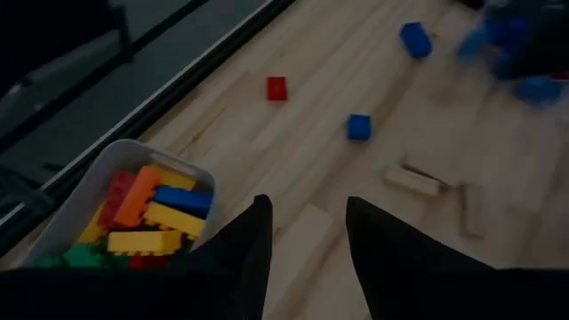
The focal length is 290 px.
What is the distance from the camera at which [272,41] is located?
0.51m

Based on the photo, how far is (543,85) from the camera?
1.491 ft

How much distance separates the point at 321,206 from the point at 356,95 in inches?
7.85

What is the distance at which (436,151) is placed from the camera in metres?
0.43

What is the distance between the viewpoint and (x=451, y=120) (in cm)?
46.0

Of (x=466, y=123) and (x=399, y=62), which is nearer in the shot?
(x=466, y=123)

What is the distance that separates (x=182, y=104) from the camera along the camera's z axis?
1.457 feet

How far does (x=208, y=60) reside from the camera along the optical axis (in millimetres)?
467

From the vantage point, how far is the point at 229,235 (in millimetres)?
73

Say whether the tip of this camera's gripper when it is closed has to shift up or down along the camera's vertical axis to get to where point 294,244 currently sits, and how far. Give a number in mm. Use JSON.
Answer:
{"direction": "down", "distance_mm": 86}

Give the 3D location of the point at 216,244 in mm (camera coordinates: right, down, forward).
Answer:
(-17, 19, 68)

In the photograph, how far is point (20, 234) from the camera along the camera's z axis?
34.3 cm

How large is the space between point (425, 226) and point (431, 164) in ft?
0.29

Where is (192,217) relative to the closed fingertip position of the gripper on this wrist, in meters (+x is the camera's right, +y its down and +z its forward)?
(-0.112, 0.041, 0.203)

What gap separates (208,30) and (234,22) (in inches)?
6.35

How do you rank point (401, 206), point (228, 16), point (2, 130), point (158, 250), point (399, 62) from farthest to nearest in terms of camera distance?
point (228, 16) → point (2, 130) → point (399, 62) → point (401, 206) → point (158, 250)

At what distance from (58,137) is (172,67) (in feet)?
2.10

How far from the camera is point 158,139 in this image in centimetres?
41.7

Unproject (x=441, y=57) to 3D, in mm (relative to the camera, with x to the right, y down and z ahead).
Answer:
(281, -191, 517)

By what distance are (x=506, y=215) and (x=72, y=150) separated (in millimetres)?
1589

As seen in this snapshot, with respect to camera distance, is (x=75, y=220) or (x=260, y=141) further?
(x=260, y=141)

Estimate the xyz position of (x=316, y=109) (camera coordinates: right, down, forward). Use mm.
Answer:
(48, -83, 454)

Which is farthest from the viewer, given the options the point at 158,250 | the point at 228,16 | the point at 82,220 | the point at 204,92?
the point at 228,16

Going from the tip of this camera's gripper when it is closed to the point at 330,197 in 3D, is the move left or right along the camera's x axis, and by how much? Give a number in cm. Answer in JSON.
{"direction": "right", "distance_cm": 5.0}

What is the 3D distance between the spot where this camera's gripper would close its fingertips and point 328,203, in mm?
288

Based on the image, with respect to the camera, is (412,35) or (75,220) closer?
(75,220)

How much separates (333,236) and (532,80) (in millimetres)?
418
